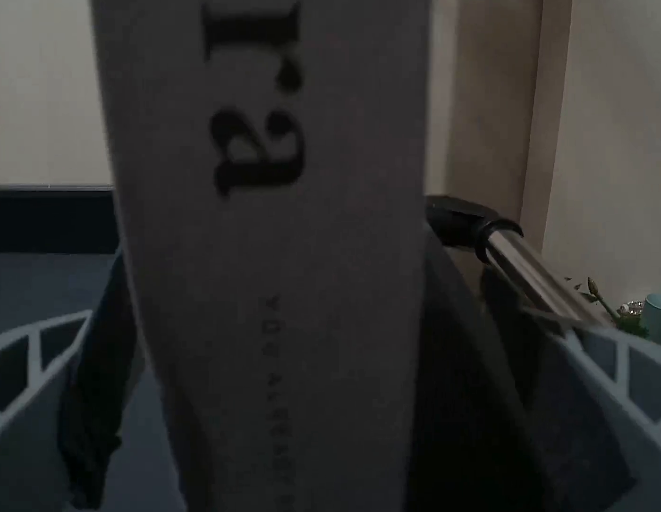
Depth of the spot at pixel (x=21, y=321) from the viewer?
approx. 0.26 metres
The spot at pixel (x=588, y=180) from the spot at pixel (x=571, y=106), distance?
approx. 0.28 metres
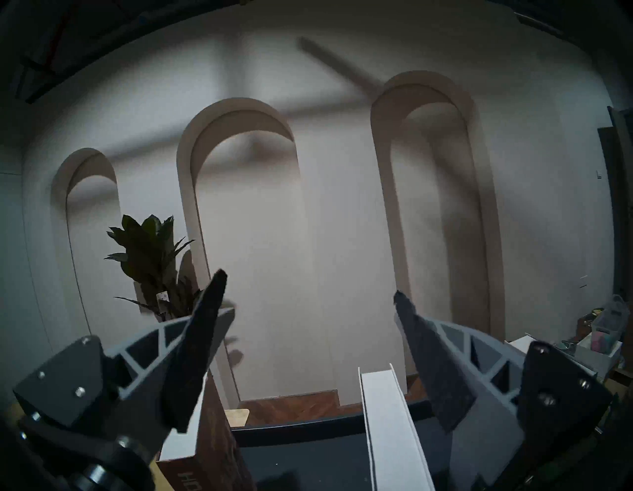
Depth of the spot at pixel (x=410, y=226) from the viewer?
approx. 1.70 metres
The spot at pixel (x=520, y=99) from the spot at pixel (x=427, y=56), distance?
approx. 0.79 metres
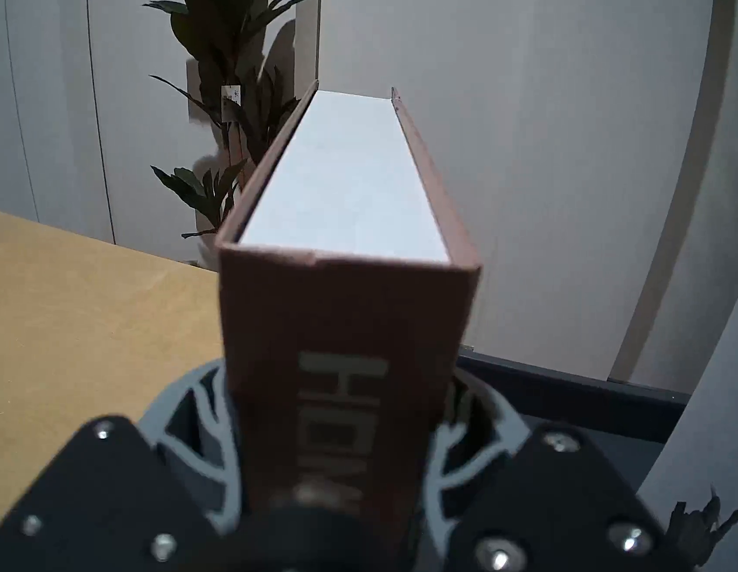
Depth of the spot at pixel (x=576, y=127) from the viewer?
approx. 1.23 metres
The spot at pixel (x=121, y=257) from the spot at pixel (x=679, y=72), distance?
approx. 1.52 metres
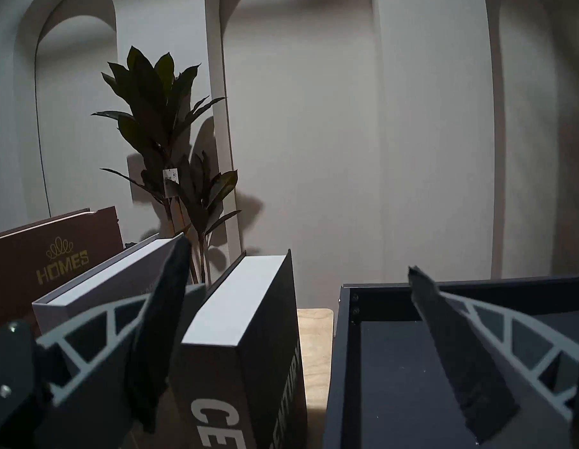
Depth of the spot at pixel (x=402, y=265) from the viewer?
approx. 1.46 metres
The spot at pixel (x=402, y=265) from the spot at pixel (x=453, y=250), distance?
approx. 0.25 metres
